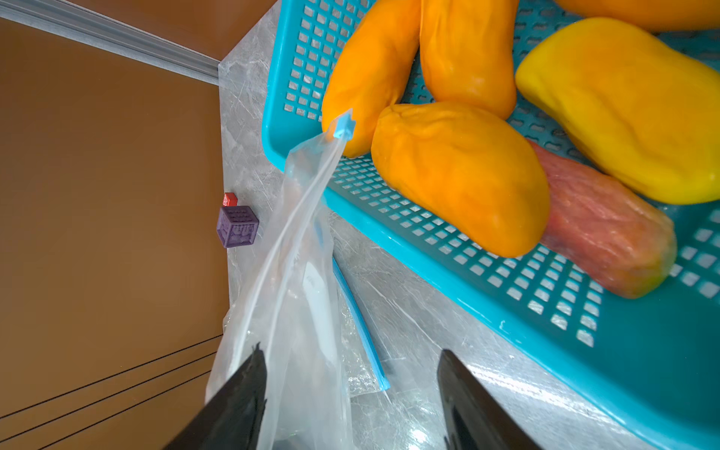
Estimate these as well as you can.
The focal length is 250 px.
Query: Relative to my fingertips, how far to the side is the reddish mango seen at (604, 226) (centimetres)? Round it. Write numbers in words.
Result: Fourteen centimetres to the right
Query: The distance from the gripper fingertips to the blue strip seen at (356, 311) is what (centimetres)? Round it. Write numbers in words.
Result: Twenty-four centimetres
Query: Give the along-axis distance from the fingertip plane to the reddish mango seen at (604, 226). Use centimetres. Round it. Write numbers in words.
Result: Six centimetres
